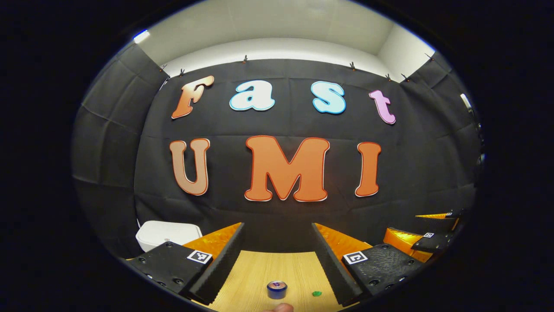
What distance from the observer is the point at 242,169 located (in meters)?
0.617

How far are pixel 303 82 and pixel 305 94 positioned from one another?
0.109m

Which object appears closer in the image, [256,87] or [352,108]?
[352,108]

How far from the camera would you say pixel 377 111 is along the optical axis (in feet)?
2.039

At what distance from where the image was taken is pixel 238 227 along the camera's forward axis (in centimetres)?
14.1

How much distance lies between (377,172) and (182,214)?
113.4cm

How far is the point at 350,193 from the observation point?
0.589 metres

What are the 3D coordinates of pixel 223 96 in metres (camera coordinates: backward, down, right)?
(-0.715, -0.424, -0.322)

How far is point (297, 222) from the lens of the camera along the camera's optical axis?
602mm

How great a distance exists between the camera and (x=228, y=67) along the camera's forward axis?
30.27 inches

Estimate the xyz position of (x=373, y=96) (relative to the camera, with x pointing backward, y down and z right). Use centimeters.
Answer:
(-64.1, -44.8, 61.0)

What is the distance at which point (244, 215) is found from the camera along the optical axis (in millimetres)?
616

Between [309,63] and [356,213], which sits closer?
[356,213]

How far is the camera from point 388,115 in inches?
24.45

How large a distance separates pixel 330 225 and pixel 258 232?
1.207 ft

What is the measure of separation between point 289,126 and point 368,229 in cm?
80.5
